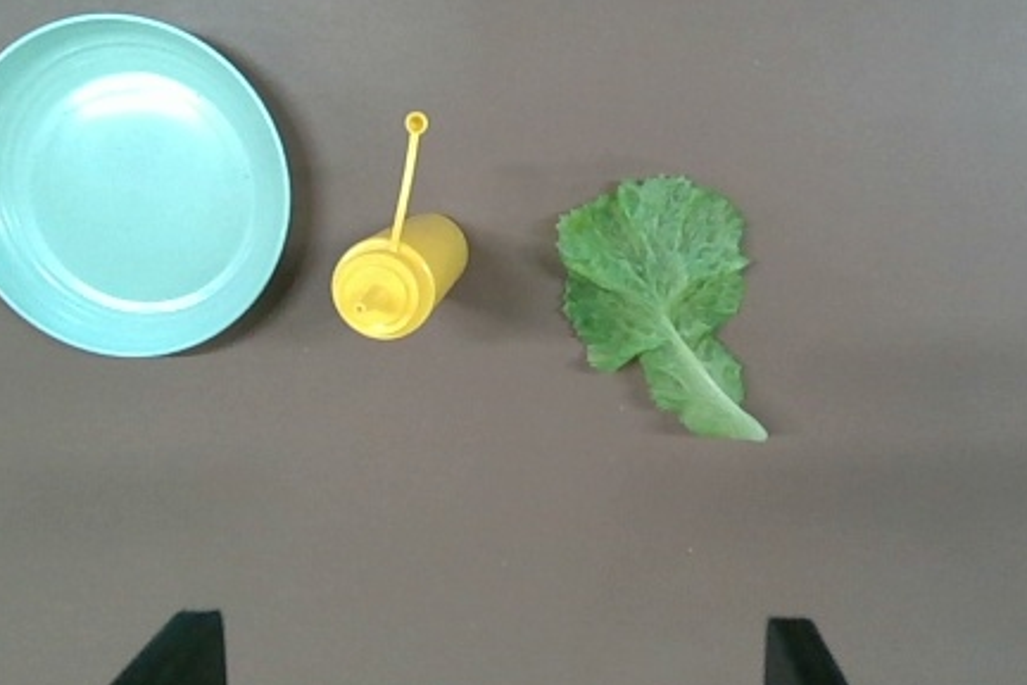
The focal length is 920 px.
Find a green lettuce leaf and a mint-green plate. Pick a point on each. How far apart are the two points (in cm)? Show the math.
Green lettuce leaf: pixel (650, 253), depth ≈ 54.2 cm
Mint-green plate: pixel (117, 155), depth ≈ 54.7 cm
Gap across the image ≈ 32.3 cm
Depth gap = 54.7 - 54.2 = 0.5 cm
Total distance = √(gap across the image² + depth gap²) = √(32.3² + 0.5²) = 32.3 cm
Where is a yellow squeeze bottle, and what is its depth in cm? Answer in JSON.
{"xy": [398, 274], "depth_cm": 41.1}
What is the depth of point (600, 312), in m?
0.56
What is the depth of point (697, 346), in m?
0.55
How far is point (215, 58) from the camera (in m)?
0.52
